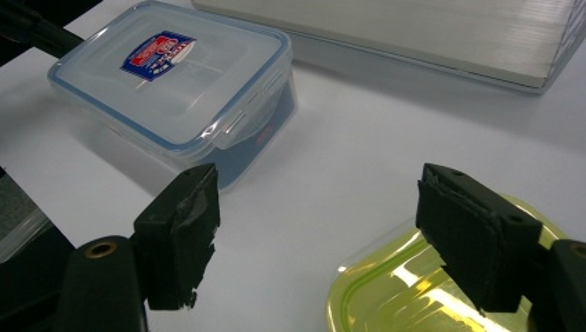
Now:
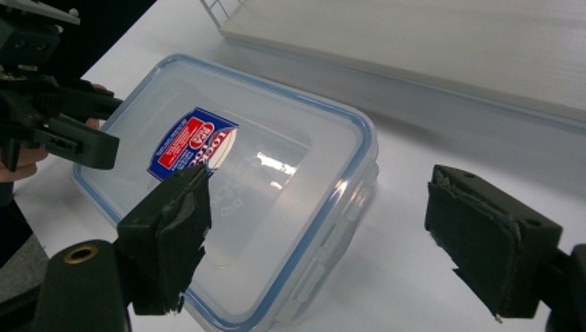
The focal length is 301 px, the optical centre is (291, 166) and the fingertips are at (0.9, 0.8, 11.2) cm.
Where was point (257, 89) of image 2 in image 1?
[213, 19]
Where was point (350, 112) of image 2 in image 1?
[275, 32]
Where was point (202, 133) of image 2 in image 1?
[167, 44]
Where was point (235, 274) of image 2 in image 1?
[184, 121]
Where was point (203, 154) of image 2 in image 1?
[168, 56]
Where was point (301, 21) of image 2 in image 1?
out of view
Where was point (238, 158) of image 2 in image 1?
[194, 57]
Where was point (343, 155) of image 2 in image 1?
[267, 54]
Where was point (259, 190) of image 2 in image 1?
[207, 73]
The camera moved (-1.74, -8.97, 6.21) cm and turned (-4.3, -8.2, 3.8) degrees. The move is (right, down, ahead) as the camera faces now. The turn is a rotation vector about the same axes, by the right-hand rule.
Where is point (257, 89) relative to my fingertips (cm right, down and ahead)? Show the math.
Match in image 1: (213, 19)
Lens distortion: small
With the camera's turn undone = (213, 19) rotated by (4.3, 8.2, -3.8) degrees = (245, -1)
Parallax in y = -1 - 89 = -90 px
Pixels from centre = -1 - 166 = -167 px
Depth = (focal length × move down - pixels from centre × move ahead) / parallax = (301 × (-8.97) - (-167) × 6.21) / (-90) = (-2699.97 - (-1037.07)) / (-90) = -1662.9 / (-90) = 18.5 cm
Right of the camera = (x - centre x) × depth / focal length = (257 - 291) × 18.5 / 301 = -2.1 cm
Down from the camera = (y - centre y) × depth / focal length = (89 - 166) × 18.5 / 301 = -4.7 cm
From the fingertips = (right, down, depth) - fingertips = (-2.1, -4.7, 18.5) - (0.9, 0.8, 11.2) = (-3.0, -5.5, 7.3) cm
Between the fingers? no
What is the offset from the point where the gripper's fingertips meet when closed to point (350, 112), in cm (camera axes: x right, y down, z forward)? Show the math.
Match in image 1: (275, 32)
Lens distortion: small
With the camera's turn undone = (275, 32) rotated by (4.3, 8.2, -3.8) degrees = (308, 4)
Parallax in y = 4 - 112 = -108 px
Pixels from centre = 4 - 166 = -162 px
Depth = (focal length × move down - pixels from centre × move ahead) / parallax = (301 × (-8.97) - (-162) × 6.21) / (-108) = (-2699.97 - (-1006.02)) / (-108) = -1693.95 / (-108) = 15.7 cm
Right of the camera = (x - centre x) × depth / focal length = (350 - 291) × 15.7 / 301 = 3.1 cm
Down from the camera = (y - centre y) × depth / focal length = (112 - 166) × 15.7 / 301 = -2.8 cm
From the fingertips = (right, down, depth) - fingertips = (3.1, -2.8, 15.7) - (0.9, 0.8, 11.2) = (2.2, -3.6, 4.5) cm
Between the fingers? no
